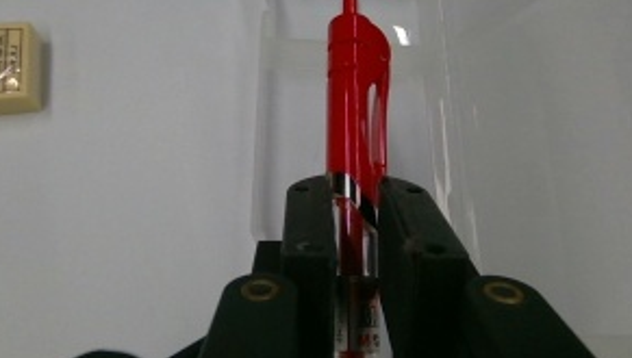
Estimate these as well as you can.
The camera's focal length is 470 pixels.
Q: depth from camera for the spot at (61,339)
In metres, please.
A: 0.156m.
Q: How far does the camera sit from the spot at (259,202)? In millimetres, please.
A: 177mm.
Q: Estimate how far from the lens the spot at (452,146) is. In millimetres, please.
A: 192mm.
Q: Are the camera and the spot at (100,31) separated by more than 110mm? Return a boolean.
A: True
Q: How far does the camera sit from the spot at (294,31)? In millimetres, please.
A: 202mm.
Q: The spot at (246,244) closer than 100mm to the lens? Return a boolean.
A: False
